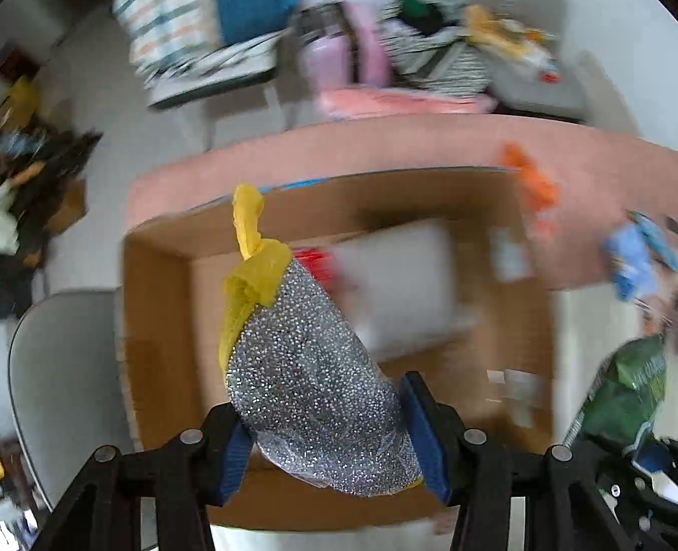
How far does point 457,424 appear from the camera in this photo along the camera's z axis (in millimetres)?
80

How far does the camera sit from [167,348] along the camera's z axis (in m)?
0.26

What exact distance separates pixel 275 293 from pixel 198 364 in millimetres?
273

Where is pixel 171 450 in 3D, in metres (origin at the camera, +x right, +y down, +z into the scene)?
(-0.046, 0.047, 0.065)

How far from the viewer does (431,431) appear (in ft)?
0.26

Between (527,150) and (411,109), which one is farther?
(411,109)

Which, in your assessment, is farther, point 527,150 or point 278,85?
point 278,85

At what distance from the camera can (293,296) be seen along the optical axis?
86mm

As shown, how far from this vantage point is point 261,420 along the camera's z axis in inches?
3.46

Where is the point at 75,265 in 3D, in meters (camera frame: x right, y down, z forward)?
(-1.333, -0.080, 1.146)

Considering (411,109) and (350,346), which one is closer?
(350,346)

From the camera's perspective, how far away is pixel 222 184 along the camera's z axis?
13.50 inches

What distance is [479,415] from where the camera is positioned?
279 millimetres

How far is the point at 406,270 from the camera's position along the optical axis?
0.820 feet

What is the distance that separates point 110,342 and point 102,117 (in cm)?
183.0

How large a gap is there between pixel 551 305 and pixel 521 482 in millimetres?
178

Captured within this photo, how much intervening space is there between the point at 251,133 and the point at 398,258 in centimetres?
118.5
